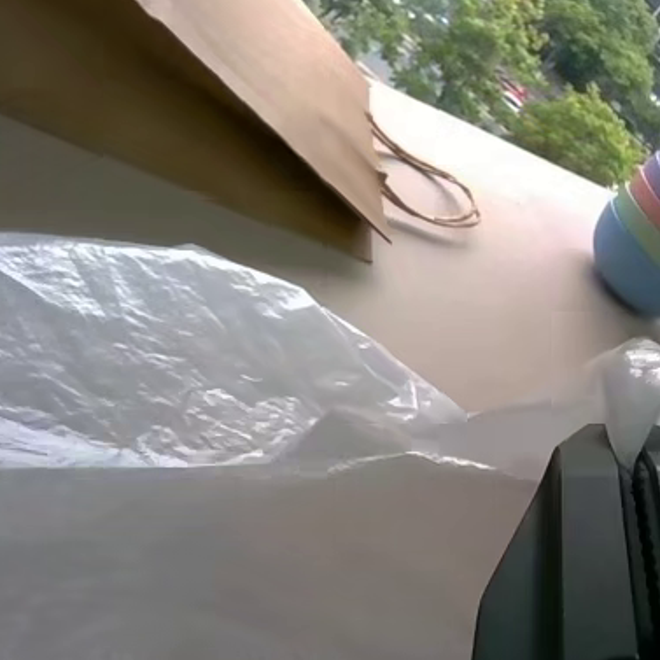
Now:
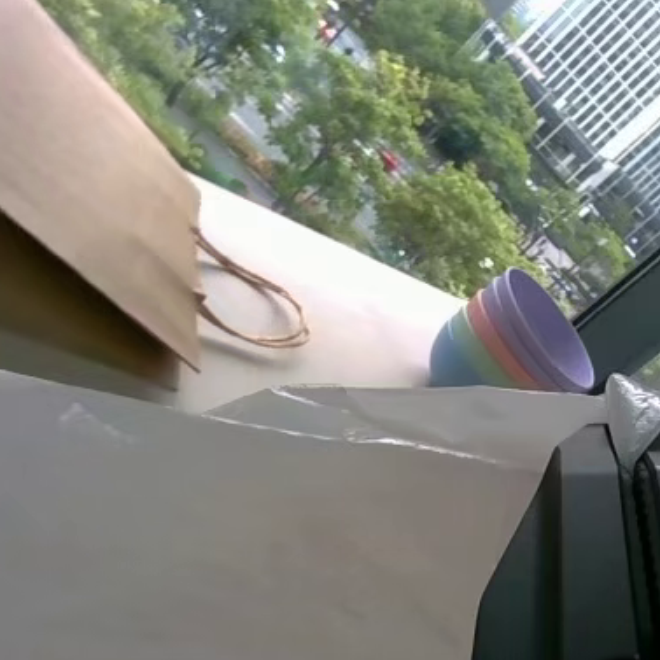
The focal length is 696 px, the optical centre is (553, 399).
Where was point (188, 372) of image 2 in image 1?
[380, 242]
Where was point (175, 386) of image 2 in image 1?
[370, 258]
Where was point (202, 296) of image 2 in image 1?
[383, 175]
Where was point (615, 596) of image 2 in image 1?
on the gripper
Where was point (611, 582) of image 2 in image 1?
on the gripper
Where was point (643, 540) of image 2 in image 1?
on the gripper
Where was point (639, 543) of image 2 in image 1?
on the gripper
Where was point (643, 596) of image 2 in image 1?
on the gripper
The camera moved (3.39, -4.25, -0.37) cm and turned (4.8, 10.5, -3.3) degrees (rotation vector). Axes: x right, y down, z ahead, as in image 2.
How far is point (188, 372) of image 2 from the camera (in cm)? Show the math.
In image 1: (380, 242)
Lens distortion: small
With the camera's turn undone = (380, 242) rotated by (-4.8, -10.5, 3.3) degrees = (249, 280)
Parallax in y = 280 − 372 = -92 px
Pixels from centre = 280 − 399 = -119 px
Depth = (focal length × move down − pixels from centre × move ahead) / parallax = (696 × (-4.25) − (-119) × (-0.37)) / (-92) = (-2958 − 44.03) / (-92) = -3002.03 / (-92) = 32.6 cm
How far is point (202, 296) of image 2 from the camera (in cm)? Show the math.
In image 1: (383, 175)
Lens distortion: small
With the camera's turn undone = (383, 175) rotated by (-4.8, -10.5, 3.3) degrees = (258, 213)
Parallax in y = 213 − 296 = -83 px
Pixels from centre = 213 − 399 = -186 px
Depth = (focal length × move down − pixels from centre × move ahead) / parallax = (696 × (-4.25) − (-186) × (-0.37)) / (-83) = (-2958 − 68.82) / (-83) = -3026.82 / (-83) = 36.5 cm
